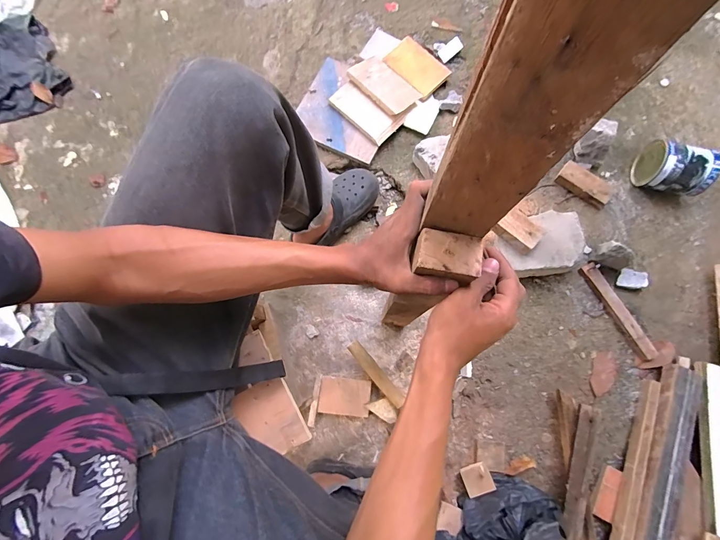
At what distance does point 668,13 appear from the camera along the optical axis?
0.370ft

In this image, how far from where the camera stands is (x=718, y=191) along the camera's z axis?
2.806ft

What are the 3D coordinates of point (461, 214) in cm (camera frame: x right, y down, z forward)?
(8.6, -4.7, 28.4)

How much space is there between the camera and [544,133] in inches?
6.96

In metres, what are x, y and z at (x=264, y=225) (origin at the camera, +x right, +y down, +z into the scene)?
(-0.121, -0.056, 0.427)

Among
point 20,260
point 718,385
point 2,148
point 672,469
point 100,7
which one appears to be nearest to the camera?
point 20,260

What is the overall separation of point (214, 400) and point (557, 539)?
653mm

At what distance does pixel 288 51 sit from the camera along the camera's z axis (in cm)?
99.3

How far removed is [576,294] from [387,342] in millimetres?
466

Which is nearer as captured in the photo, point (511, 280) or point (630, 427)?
point (511, 280)

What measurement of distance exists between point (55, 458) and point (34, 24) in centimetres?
136.6

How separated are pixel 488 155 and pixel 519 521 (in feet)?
2.495

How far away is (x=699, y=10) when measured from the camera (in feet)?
0.361

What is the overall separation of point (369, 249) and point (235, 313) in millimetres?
205

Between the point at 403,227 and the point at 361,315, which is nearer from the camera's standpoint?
the point at 403,227

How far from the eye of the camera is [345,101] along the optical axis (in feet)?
3.014

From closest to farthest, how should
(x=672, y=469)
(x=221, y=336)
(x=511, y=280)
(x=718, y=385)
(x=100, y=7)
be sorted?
(x=511, y=280) < (x=221, y=336) < (x=672, y=469) < (x=718, y=385) < (x=100, y=7)

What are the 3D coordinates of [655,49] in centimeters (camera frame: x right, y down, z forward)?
(10.9, -8.1, 12.5)

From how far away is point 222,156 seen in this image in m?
0.346

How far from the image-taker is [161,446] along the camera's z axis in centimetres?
34.7

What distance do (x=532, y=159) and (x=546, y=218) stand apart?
2.215 ft

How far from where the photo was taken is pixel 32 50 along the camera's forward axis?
3.260 feet

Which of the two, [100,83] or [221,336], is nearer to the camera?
[221,336]
